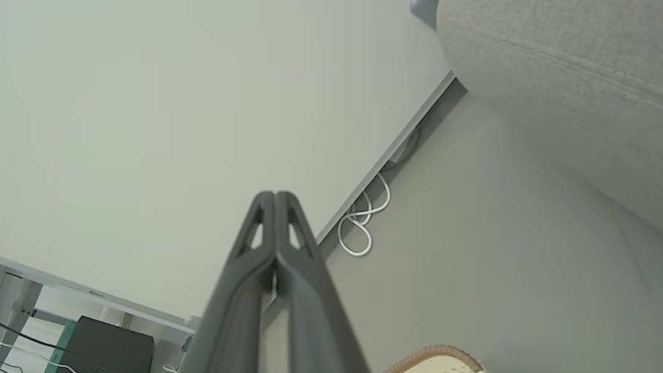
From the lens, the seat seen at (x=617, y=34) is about 21.3 cm away.
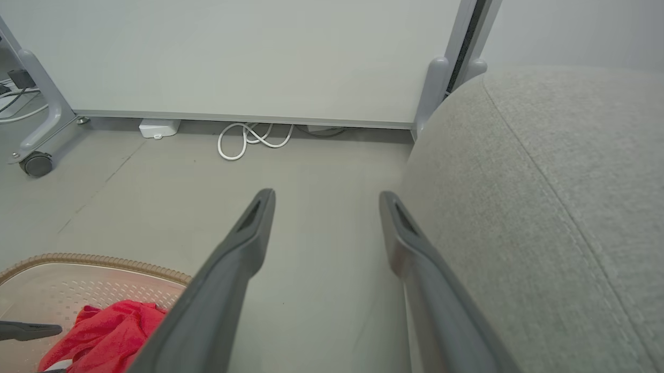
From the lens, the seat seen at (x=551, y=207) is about 15.0 cm away.
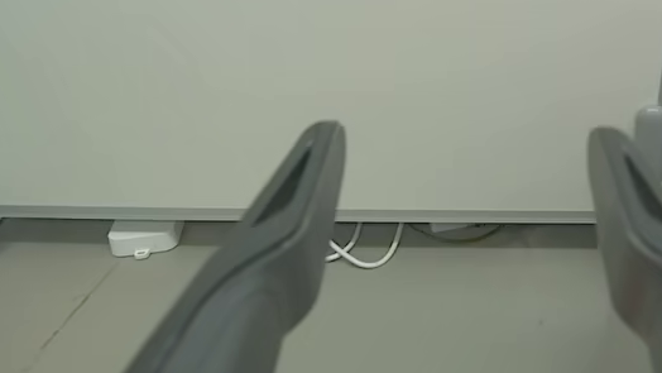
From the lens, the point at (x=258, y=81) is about 80.6 cm away.
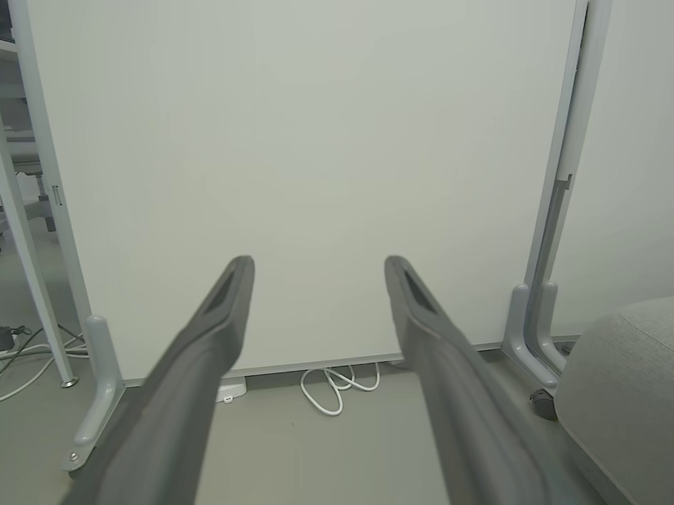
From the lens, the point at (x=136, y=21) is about 52.3 cm away.
